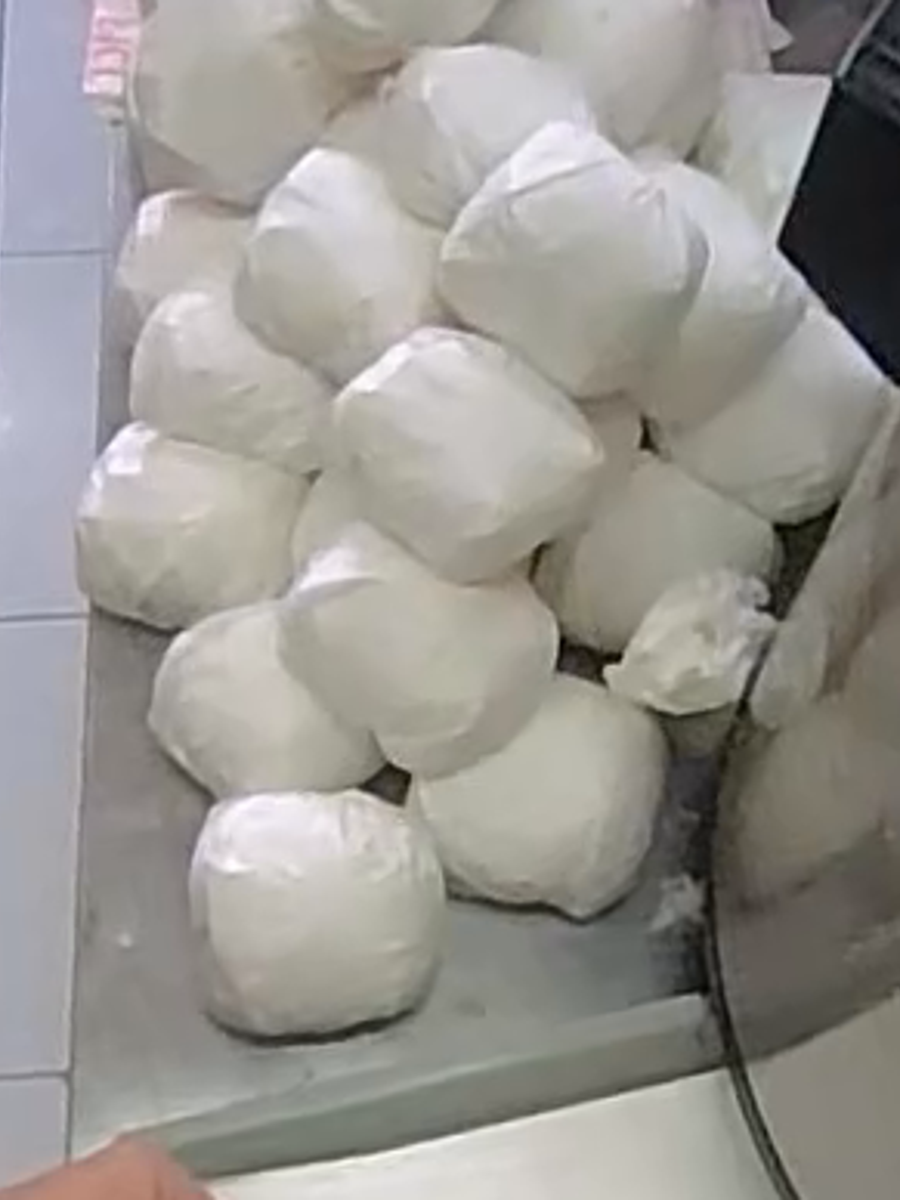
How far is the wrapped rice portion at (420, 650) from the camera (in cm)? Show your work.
Edge pixels: (317, 552), (521, 728)
Physical span ≈ 9.0 cm
Span in the image = √((521 − 317)² + (728 − 552)²) = 269 px
Focal length ≈ 1790 px
Depth = focal length × physical span ÷ span in the image = 1790 × 9.0 ÷ 269 = 59.9 cm
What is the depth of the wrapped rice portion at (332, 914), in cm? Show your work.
Edge pixels: (188, 909), (446, 909)
Physical span ≈ 8.3 cm
Span in the image = 446 − 188 = 258 px
Depth = focal length × physical span ÷ span in the image = 1790 × 8.3 ÷ 258 = 57.6 cm
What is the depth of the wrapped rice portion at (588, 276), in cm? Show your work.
Edge pixels: (478, 187), (672, 336)
Physical span ≈ 7.9 cm
Span in the image = √((672 − 478)² + (336 − 187)²) = 245 px
Depth = focal length × physical span ÷ span in the image = 1790 × 7.9 ÷ 245 = 57.7 cm
